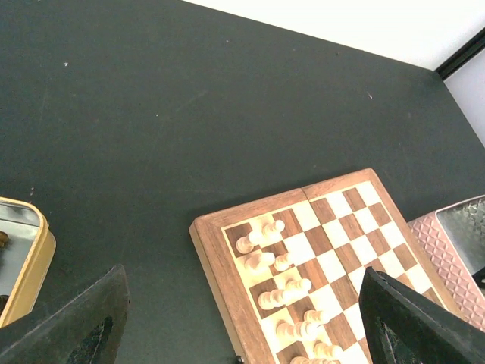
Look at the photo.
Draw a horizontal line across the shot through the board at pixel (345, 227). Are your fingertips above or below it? The fingertips appear below the board at pixel (345, 227) in the shot.
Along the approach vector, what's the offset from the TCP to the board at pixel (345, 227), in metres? 0.234m along the approach axis.
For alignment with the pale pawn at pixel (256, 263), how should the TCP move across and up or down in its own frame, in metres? You'd move 0.009m to the right and 0.116m down.
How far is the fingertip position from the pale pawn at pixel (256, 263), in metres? 0.187m away.
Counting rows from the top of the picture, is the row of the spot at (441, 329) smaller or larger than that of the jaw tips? The row number is larger for the spot at (441, 329).
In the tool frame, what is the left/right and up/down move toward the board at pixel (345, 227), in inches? It's 4.8in to the right and 5.3in down.
